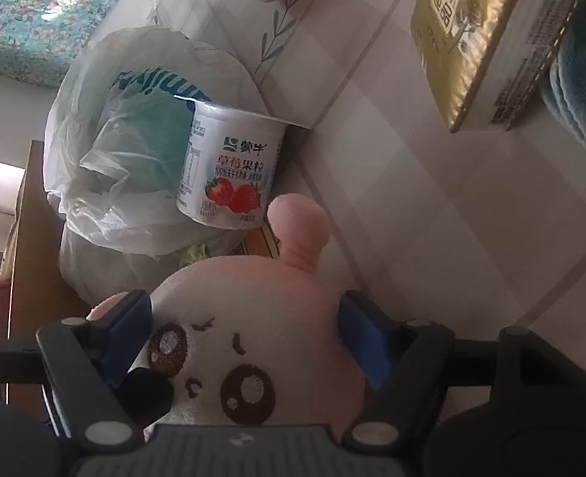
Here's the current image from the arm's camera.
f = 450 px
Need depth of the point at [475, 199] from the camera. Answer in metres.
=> around 0.153 metres
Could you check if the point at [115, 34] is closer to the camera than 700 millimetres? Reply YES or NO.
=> YES
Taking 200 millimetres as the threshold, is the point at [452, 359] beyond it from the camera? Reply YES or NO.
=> NO
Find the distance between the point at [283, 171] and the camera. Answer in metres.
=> around 0.252 metres
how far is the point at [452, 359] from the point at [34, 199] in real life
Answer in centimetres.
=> around 39.6 centimetres
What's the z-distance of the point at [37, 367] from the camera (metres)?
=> around 0.078 metres
